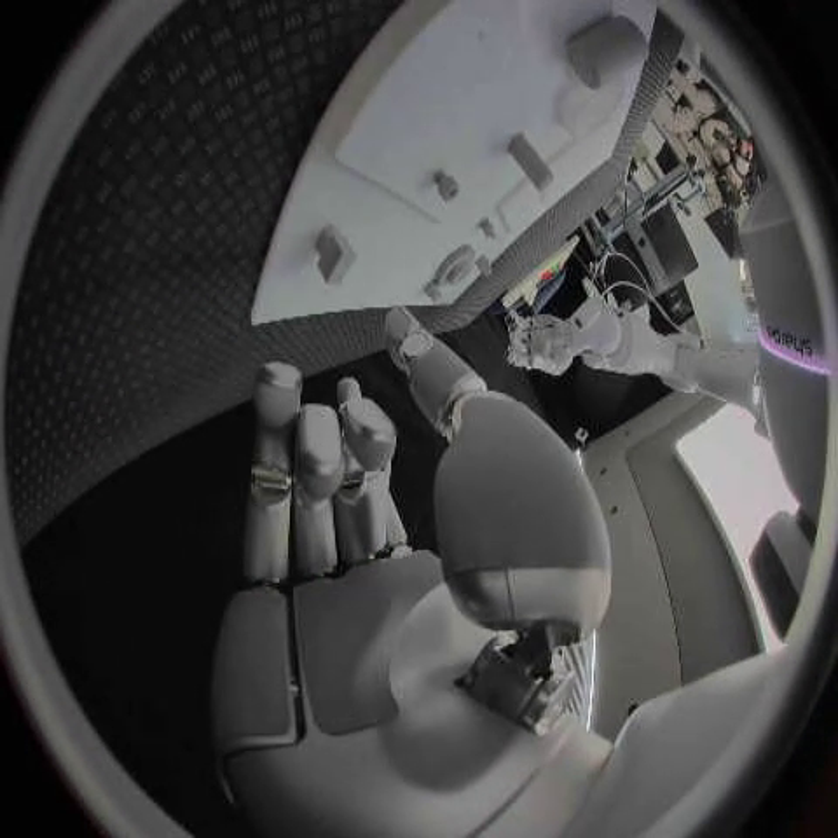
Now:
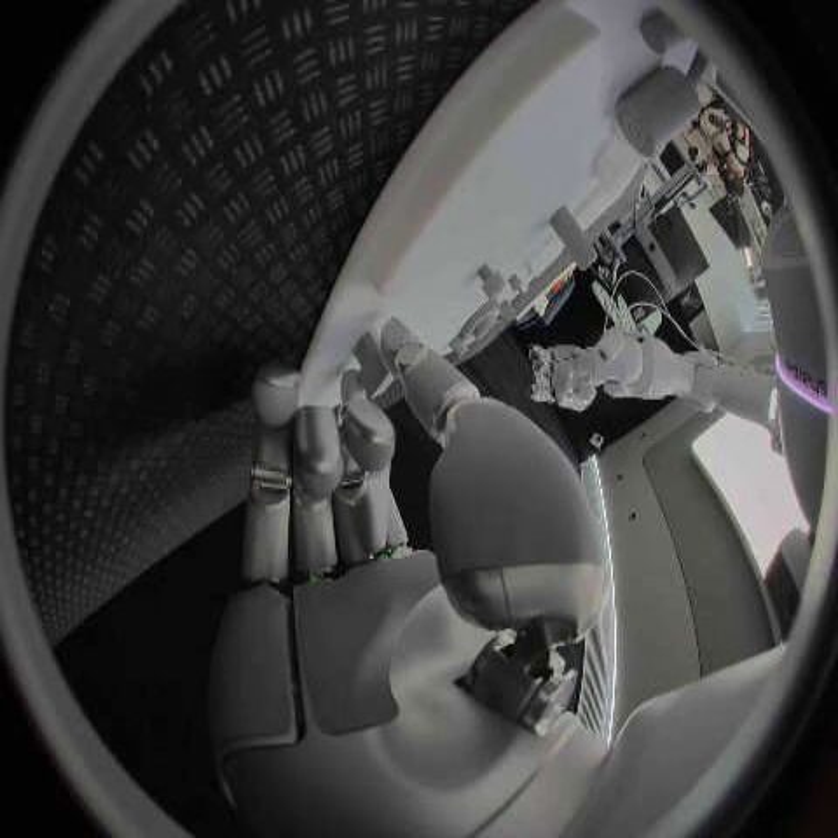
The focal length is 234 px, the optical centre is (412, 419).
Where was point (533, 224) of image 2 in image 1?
[491, 144]
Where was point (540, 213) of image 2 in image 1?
[497, 134]
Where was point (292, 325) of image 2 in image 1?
[264, 199]
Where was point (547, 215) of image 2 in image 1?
[506, 137]
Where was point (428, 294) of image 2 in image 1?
[385, 190]
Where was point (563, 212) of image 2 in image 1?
[521, 142]
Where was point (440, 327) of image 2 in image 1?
[409, 255]
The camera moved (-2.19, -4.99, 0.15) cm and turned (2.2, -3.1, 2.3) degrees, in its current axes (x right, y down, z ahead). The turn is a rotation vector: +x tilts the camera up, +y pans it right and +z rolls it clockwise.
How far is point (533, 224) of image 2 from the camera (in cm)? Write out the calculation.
Same point in image 1: (491, 144)
Lens distortion: too large to triangulate
Depth ≈ 11.8 cm
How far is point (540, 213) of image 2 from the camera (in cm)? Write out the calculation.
Same point in image 1: (497, 134)
Lens distortion: too large to triangulate
Depth ≈ 10.8 cm
